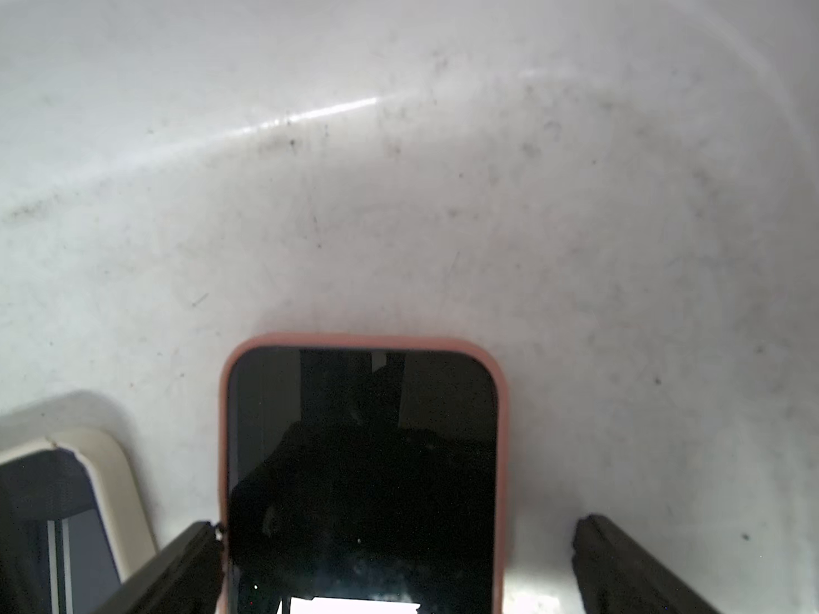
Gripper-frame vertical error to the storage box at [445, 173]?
up 0.078 m
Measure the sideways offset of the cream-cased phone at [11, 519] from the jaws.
left 0.112 m
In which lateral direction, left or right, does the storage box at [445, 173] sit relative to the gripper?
right
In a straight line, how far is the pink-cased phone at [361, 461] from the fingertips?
0.021 m
